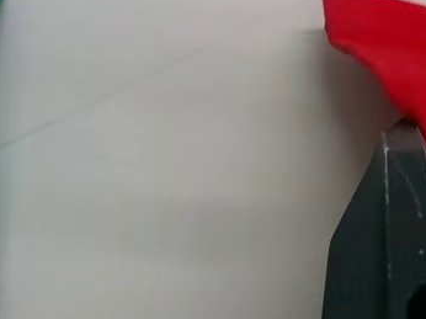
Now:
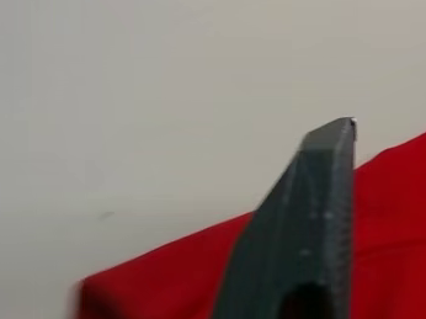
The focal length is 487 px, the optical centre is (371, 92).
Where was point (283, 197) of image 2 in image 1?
on the gripper
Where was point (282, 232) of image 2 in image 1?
on the gripper
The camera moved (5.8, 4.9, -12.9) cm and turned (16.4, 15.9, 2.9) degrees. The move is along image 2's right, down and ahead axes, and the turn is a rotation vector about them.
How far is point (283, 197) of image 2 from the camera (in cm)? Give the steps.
Same point in image 1: it moves with the camera, so can't triangulate
Estimated depth ~ 7.0 cm
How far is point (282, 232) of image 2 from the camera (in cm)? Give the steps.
Same point in image 1: it moves with the camera, so can't triangulate
Estimated depth ~ 6.5 cm
